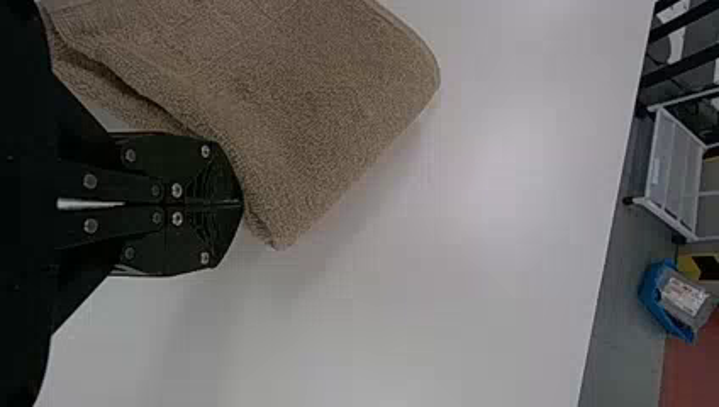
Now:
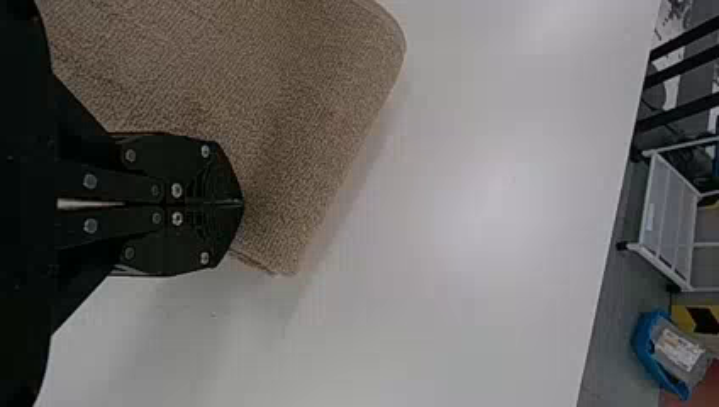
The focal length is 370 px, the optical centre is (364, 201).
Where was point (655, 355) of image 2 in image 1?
[661, 302]
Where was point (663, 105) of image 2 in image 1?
[668, 59]
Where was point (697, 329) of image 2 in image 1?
[702, 276]
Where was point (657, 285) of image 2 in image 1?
[663, 237]
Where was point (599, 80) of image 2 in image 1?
[608, 28]
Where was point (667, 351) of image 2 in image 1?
[673, 298]
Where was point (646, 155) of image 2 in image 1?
[652, 110]
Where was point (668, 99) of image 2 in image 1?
[674, 52]
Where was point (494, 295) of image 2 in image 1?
[524, 218]
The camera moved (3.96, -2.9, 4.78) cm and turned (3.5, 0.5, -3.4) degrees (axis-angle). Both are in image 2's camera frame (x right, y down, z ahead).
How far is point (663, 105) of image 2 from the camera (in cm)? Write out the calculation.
Same point in image 1: (668, 59)
Lens distortion: small
Without the rotation = (668, 59) rotated by (-3.5, -0.5, 3.4) degrees = (664, 103)
Shift in y = 103 - 105 = -2 px, too small to triangulate
Depth by eye ≈ 207.5 cm
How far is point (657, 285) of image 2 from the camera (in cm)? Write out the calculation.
Same point in image 1: (663, 237)
Lens distortion: small
Without the rotation = (663, 237) rotated by (-3.5, -0.5, 3.4) degrees = (657, 277)
Shift in y = 277 - 285 = -8 px, too small to triangulate
Depth by eye ≈ 173.4 cm
